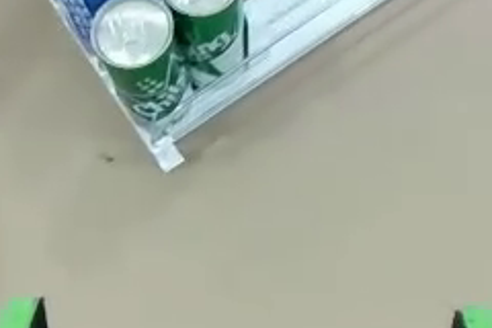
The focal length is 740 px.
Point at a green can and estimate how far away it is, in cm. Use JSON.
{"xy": [136, 46], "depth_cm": 45.3}
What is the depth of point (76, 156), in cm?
57.9
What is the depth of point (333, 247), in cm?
54.7
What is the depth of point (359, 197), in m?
0.56
